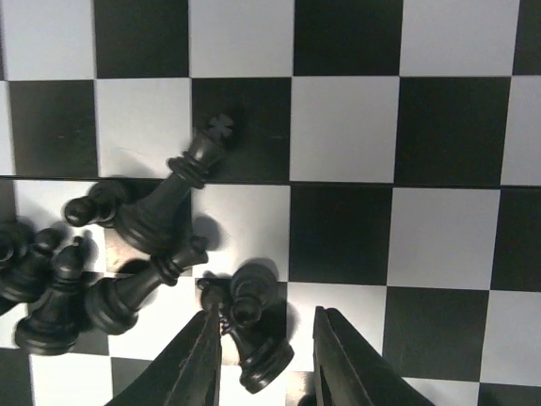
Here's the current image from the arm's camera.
Query: Along the viewing direction, how far away is pixel (275, 122)?
Result: 11.3 centimetres.
Query: distance from camera to pixel (369, 154)?
Result: 11.3 centimetres.
Query: Estimate the distance from the camera to pixel (373, 63).
Result: 10.9 centimetres.
Query: I want to know how far pixel (517, 167) is from the camera.
Result: 11.1 centimetres.
Query: How far do you reckon pixel (373, 63) is from pixel (87, 167)?
Result: 9.6 centimetres.
Query: what is distance of pixel (100, 321) to the camera
Result: 10.8 centimetres.
Query: Please estimate how far pixel (391, 98) lies from pixel (100, 321).
Result: 11.0 centimetres.
